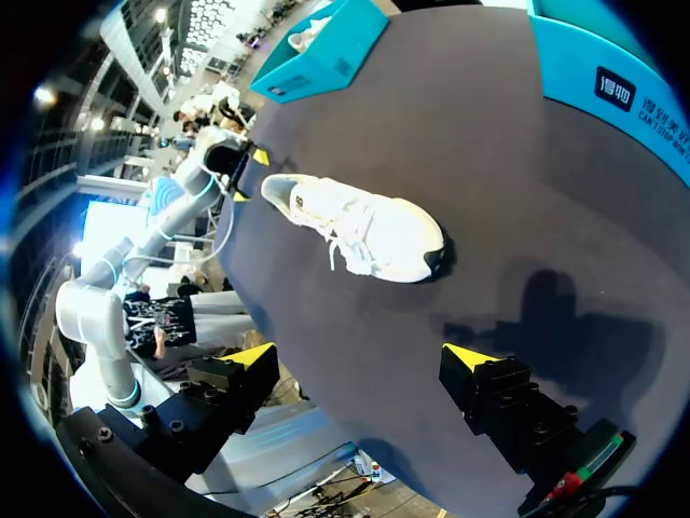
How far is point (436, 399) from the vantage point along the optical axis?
0.252 metres

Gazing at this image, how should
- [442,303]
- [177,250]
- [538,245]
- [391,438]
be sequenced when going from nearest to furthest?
1. [538,245]
2. [442,303]
3. [391,438]
4. [177,250]

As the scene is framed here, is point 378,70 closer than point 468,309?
No

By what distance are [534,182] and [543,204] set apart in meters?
0.029

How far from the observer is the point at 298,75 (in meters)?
0.382

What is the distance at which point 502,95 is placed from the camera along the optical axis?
0.207 metres

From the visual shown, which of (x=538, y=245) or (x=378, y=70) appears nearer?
(x=538, y=245)

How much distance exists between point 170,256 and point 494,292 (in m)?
5.710

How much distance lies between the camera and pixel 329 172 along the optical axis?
40.9cm

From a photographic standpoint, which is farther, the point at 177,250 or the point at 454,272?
the point at 177,250

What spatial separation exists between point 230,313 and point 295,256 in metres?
1.366

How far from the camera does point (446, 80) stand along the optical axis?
260 mm

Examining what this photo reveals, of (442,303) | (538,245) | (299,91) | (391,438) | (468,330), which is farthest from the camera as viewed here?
(299,91)

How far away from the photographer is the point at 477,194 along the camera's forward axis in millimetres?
242

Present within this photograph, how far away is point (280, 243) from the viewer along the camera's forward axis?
494mm

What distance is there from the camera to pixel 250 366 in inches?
2.87

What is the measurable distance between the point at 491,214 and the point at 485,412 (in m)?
0.232

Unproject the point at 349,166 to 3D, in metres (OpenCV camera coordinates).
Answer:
(-0.019, -0.175, 0.376)

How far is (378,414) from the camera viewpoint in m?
0.303

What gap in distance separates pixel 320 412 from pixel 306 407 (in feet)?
0.205

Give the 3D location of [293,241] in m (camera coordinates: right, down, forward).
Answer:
(-0.140, -0.051, 0.462)

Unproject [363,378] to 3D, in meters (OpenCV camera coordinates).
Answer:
(0.006, 0.178, 0.327)

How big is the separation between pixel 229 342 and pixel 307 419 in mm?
2387
